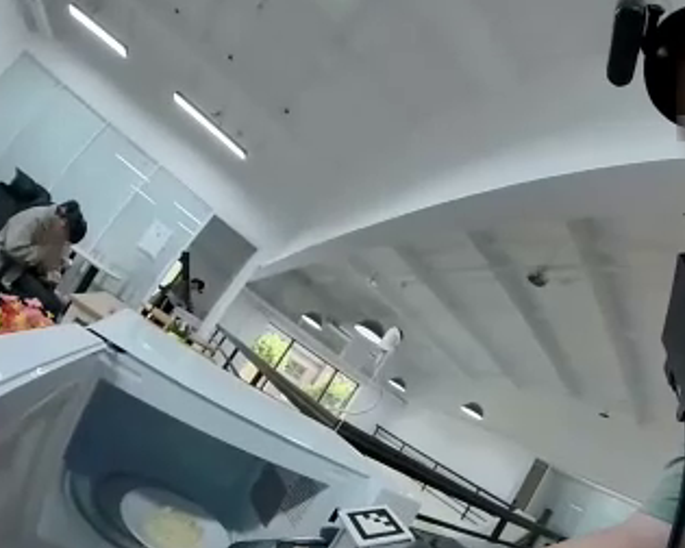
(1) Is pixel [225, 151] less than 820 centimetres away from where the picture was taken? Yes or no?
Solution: yes
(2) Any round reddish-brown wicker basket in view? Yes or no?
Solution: no
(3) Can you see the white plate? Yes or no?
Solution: yes
